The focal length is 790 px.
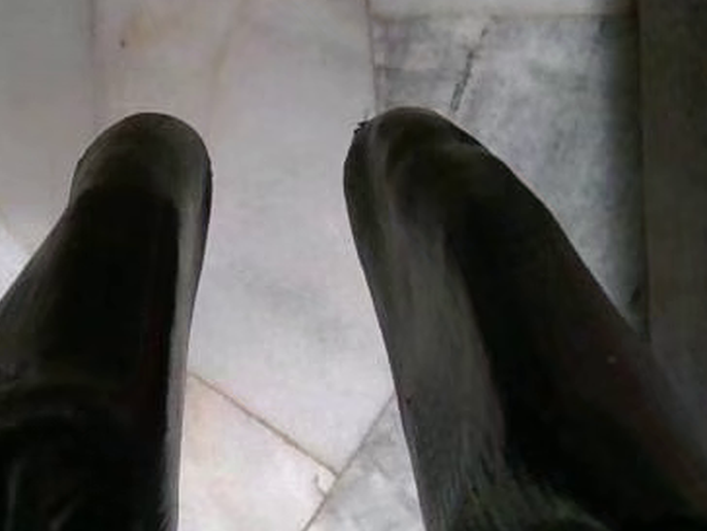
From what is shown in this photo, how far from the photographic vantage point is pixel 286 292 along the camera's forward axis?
0.68m

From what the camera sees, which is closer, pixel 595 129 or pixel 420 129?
pixel 420 129

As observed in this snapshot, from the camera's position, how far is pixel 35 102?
61.1cm

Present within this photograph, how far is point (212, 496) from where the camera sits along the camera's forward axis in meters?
0.68

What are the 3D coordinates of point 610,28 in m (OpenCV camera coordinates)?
(0.239, -0.223, 0.764)

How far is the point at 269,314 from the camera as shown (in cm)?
67.3

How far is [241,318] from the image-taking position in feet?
2.18

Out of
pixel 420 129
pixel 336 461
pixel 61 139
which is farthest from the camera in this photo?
pixel 336 461

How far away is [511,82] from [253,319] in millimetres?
319

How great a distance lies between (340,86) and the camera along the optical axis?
26.97 inches

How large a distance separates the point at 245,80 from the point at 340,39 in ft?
0.30

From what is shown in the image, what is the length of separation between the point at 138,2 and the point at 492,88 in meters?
0.32

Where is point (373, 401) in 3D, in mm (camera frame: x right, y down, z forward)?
(17, 120, 709)

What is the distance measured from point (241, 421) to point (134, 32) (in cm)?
34.2

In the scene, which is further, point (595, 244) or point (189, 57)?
point (595, 244)

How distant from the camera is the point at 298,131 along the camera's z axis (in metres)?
0.68

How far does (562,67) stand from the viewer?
750mm

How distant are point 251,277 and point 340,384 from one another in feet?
0.41

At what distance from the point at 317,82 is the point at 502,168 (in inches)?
24.25

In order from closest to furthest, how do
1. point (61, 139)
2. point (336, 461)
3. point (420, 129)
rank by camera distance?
point (420, 129) → point (61, 139) → point (336, 461)

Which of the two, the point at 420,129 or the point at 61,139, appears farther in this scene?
the point at 61,139

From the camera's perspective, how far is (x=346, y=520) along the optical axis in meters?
0.72

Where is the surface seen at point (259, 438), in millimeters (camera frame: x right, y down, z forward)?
(-83, 151, 690)
